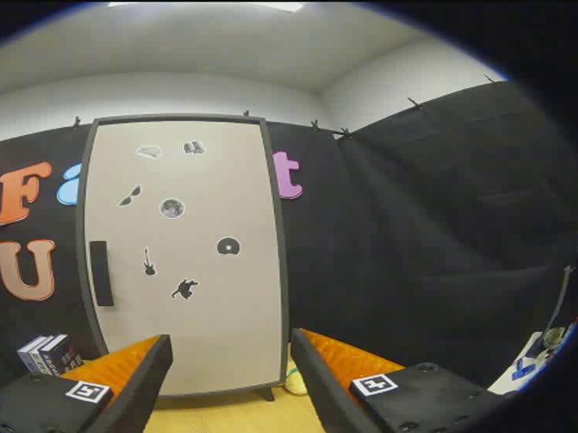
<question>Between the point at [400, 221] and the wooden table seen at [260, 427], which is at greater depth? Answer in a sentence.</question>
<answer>Comparing how far the point at [400, 221] and the wooden table seen at [260, 427] are from the camera, the farther is the point at [400, 221].</answer>
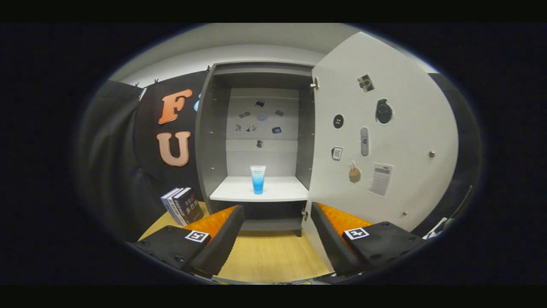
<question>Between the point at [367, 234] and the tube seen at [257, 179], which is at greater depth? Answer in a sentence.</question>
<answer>Comparing how far the point at [367, 234] and the tube seen at [257, 179] are from the camera, the farther is the tube seen at [257, 179].</answer>
